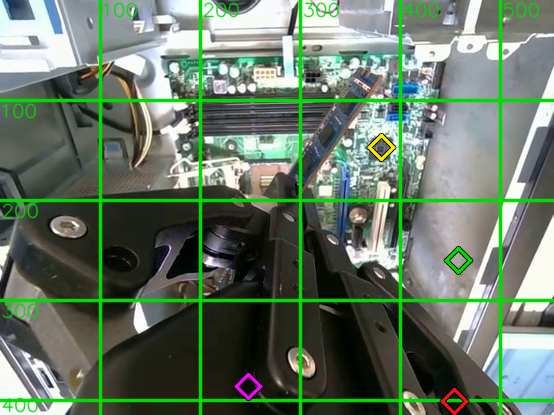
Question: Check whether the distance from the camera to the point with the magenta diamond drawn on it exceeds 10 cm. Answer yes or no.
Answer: No.

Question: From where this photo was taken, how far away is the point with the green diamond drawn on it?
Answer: The point with the green diamond drawn on it has a depth from the camera of 30.1 cm.

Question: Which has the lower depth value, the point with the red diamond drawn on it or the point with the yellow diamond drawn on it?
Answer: Of the point with the yellow diamond drawn on it and the point with the red diamond drawn on it, the one nearer the lens is the point with the red diamond drawn on it.

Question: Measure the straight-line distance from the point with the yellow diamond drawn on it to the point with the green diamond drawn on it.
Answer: The direct distance between the point with the yellow diamond drawn on it and the point with the green diamond drawn on it works out to 12.6 cm.

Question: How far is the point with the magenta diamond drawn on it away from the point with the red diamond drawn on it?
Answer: The point with the magenta diamond drawn on it and the point with the red diamond drawn on it are 5.0 cm apart.

